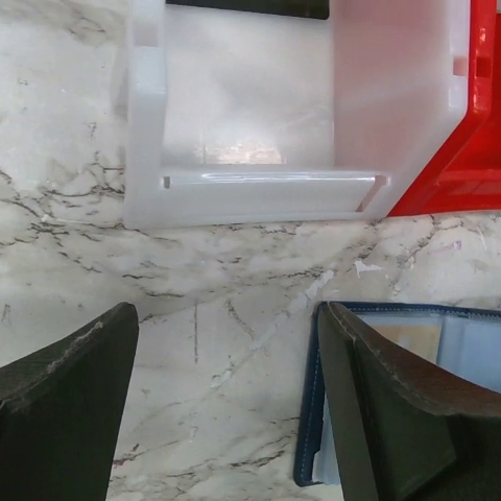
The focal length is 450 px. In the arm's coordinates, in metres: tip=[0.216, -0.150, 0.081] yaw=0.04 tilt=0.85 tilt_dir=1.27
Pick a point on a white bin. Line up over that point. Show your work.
White bin: at (264, 193)
Where the gripper would land: (182, 284)
Offset right in the image ≈ 0.024 m
Offset up in the image ≈ 0.041 m
Image right, in the arm's axes = (cos(yaw), sin(yaw)) = (cos(0.04), sin(0.04)) = (0.999, 0.040)
Image up, in the arm's axes = (-sin(yaw), cos(yaw)) = (-0.040, 0.999)
Move = offset right × image right + offset up × image up = 0.024 × (0.999, 0.040) + 0.041 × (-0.040, 0.999) = (0.022, 0.042) m
Target = tip + move = (0.216, -0.150) + (0.022, 0.042) = (0.238, -0.108) m
Length of the move = √(0.022² + 0.042²) = 0.047 m
Lined up to begin with (within 0.02 m)? 0.047 ≥ 0.02, so no
